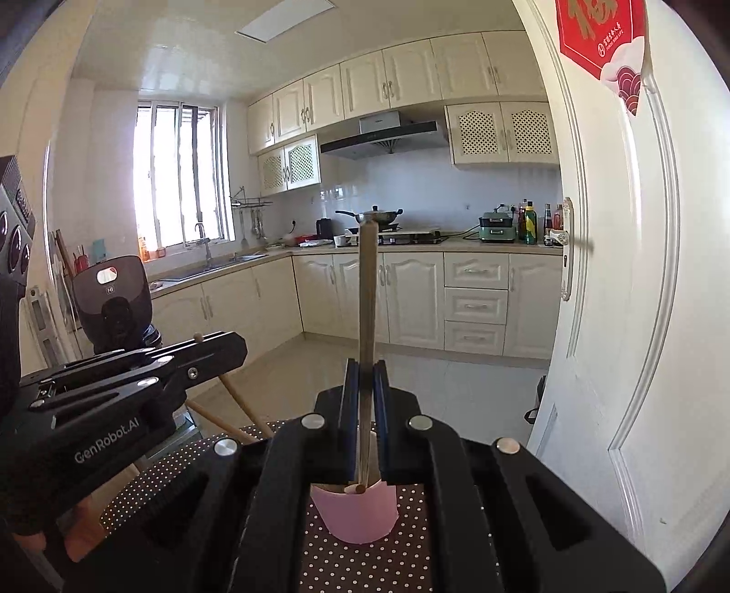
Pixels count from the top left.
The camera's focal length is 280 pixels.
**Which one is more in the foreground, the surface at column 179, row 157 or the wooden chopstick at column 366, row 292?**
The wooden chopstick at column 366, row 292 is nearer.

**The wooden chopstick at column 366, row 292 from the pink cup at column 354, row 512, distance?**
Roughly 19 cm in a straight line.

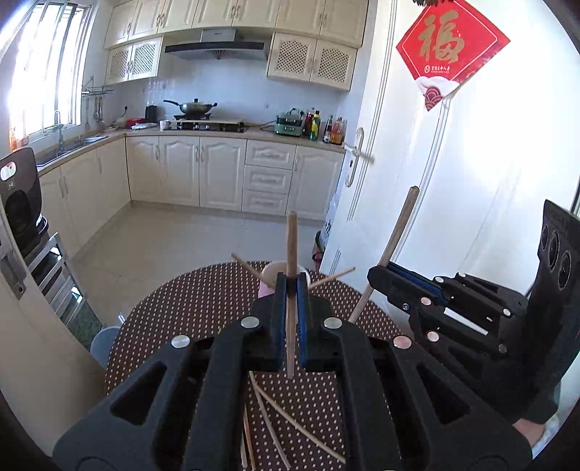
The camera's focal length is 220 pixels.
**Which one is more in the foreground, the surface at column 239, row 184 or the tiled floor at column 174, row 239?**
The tiled floor at column 174, row 239 is nearer.

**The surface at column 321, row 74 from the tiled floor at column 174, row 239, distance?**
Roughly 181 cm in a straight line.

